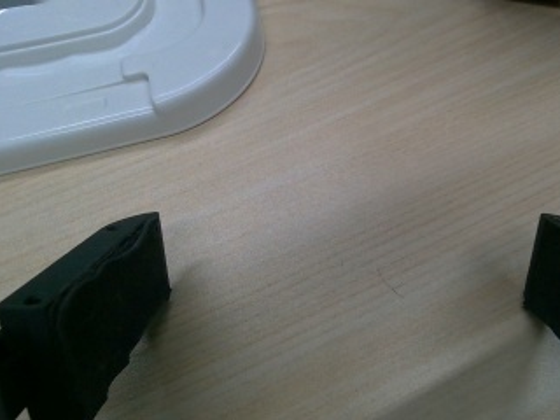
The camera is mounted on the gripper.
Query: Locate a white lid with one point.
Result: column 100, row 79
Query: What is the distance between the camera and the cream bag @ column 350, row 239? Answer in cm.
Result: Not in view.
